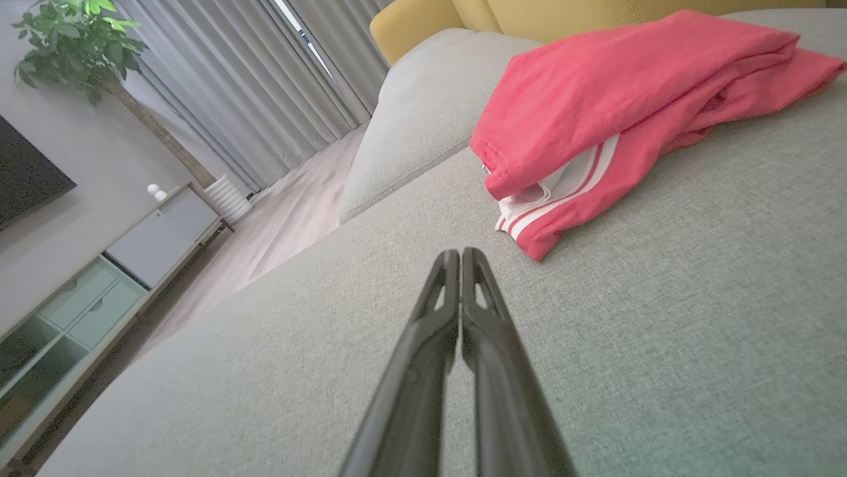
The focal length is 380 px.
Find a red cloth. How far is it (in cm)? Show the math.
Position in the image: (645, 81)
Edges: (485, 183), (748, 24)
Apparent size = √((748 - 485)² + (183 - 24)²) = 307 px
Real size ≈ 19.2 cm
Depth = focal length · real size / apparent size = 380 · 19.2 / 307 = 23.8 cm
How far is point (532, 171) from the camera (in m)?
0.238
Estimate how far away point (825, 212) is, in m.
0.167
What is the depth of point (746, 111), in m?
0.214
